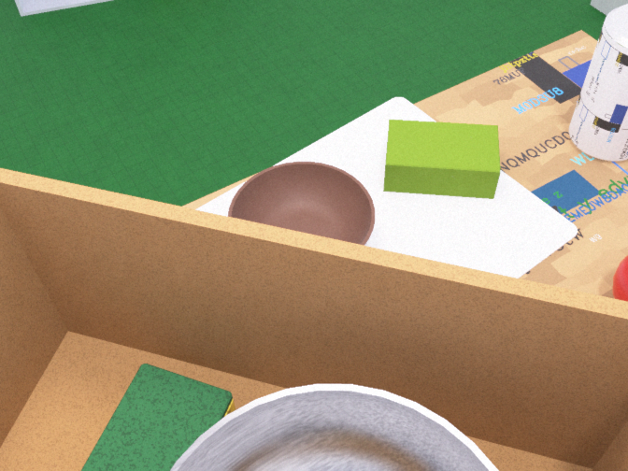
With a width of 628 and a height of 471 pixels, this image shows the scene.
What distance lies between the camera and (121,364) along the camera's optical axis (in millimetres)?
523

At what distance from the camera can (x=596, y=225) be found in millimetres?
599

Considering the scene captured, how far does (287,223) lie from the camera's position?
1.972 feet

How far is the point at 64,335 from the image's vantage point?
539 millimetres

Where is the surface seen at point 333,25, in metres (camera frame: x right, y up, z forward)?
(0.056, 0.620, 2.138)

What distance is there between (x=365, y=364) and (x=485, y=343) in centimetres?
8.5

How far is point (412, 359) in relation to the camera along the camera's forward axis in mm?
428

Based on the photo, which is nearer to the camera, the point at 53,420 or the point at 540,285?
the point at 540,285

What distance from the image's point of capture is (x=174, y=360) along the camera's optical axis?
0.524 metres

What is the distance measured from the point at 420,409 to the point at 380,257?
77mm

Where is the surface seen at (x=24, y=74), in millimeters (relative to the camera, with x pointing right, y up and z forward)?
(-821, 458, 2036)

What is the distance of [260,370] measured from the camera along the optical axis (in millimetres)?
498

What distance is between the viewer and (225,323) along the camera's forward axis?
1.513 ft

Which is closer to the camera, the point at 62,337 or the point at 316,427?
the point at 316,427

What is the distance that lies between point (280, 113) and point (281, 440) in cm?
158.9

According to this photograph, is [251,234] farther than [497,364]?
No

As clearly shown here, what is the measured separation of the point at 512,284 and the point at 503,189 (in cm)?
28.3
